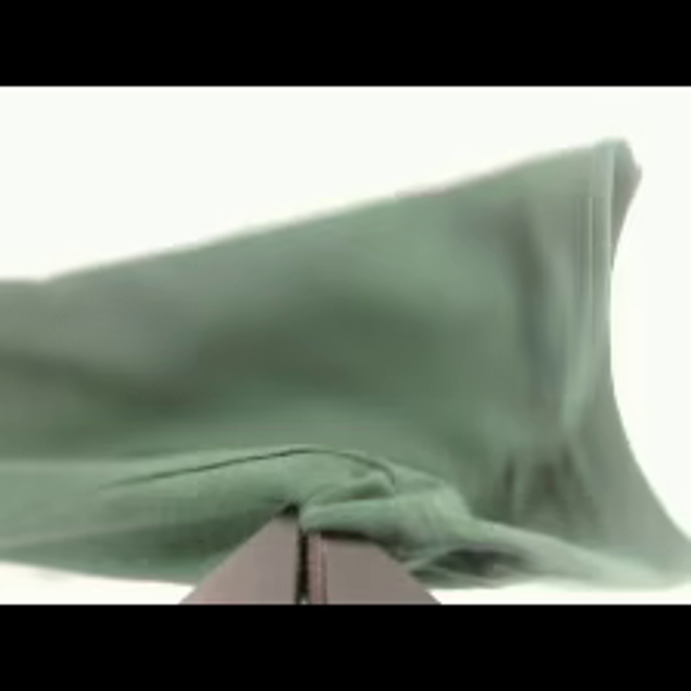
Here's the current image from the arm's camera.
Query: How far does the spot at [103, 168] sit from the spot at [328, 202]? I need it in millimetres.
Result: 132 mm.
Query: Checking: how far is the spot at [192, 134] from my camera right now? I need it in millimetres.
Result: 377 mm.
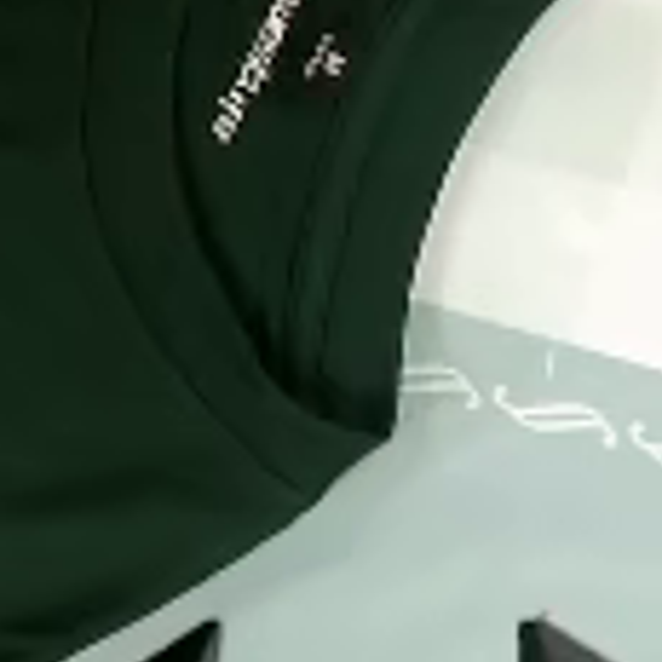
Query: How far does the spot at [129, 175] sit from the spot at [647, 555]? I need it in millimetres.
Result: 169 mm.
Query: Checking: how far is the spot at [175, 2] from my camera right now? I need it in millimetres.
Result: 301 mm.
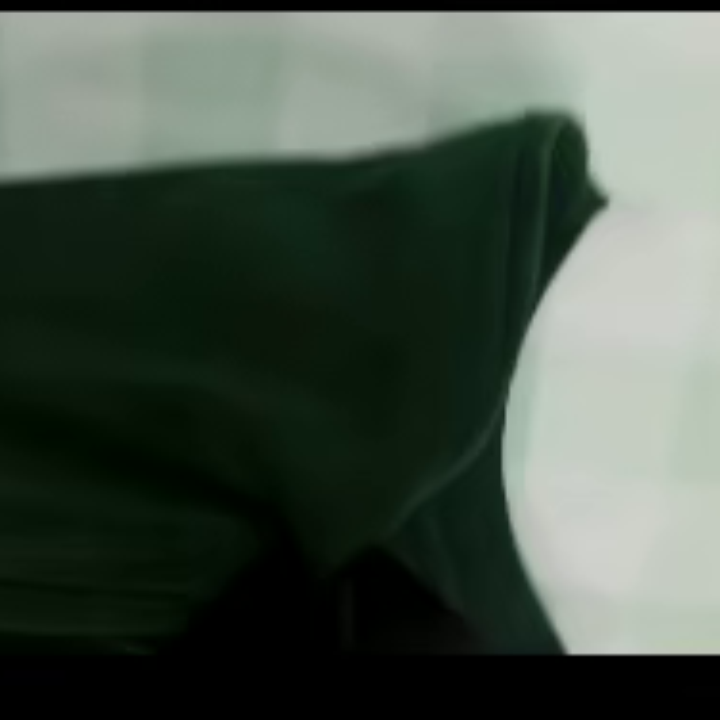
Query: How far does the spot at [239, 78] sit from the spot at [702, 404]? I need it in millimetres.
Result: 168 mm.
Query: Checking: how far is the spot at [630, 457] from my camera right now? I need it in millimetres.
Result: 276 mm.
